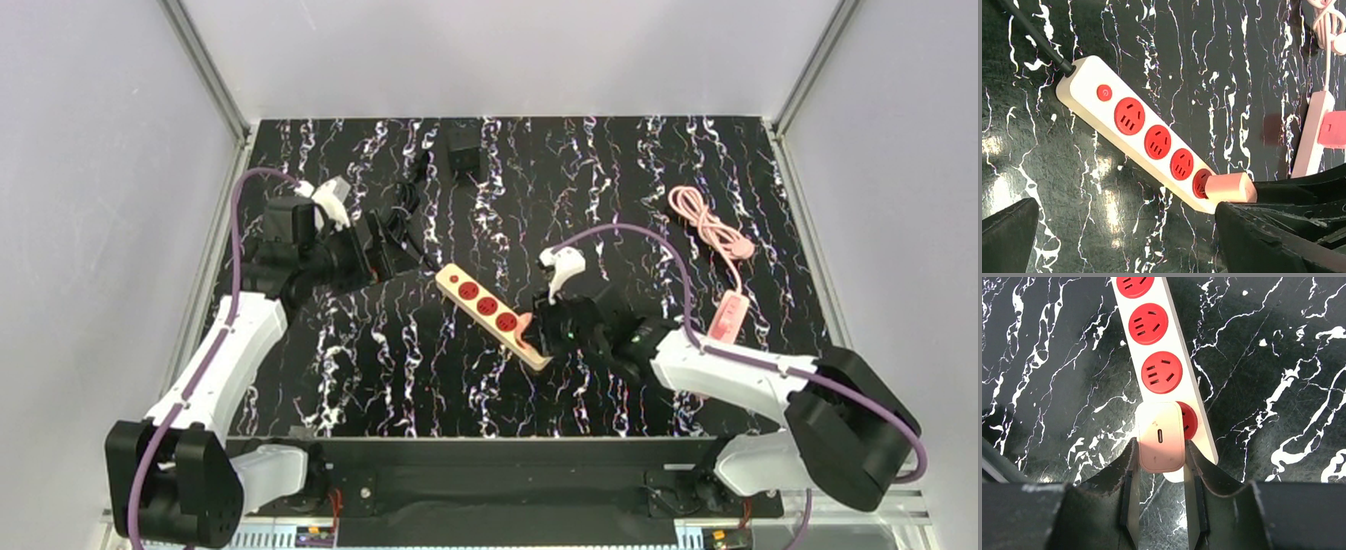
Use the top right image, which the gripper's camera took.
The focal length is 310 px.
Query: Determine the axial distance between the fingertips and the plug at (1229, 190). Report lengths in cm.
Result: 11.5cm
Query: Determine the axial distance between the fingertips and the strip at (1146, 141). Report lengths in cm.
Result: 14.3cm
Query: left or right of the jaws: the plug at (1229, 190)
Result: Right
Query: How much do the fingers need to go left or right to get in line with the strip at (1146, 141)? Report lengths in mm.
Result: Right 16mm
